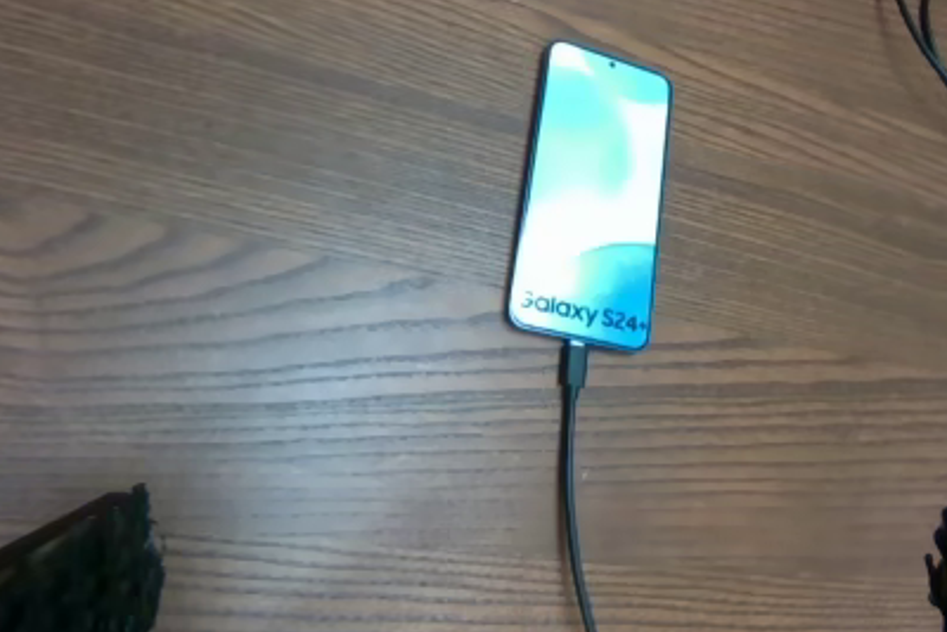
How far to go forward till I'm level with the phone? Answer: About 11.3 inches along the axis.
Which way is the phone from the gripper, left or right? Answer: right
